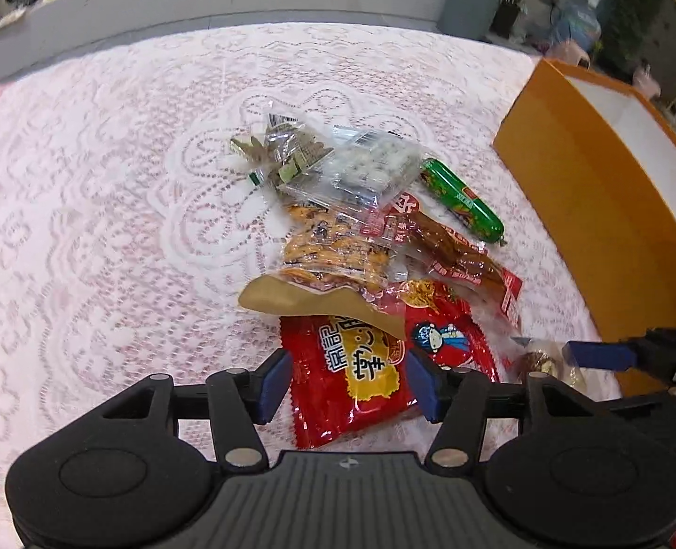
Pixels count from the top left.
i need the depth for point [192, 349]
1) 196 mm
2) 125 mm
1)
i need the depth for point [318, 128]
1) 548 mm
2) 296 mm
2)
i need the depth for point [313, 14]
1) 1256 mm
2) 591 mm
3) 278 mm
1)
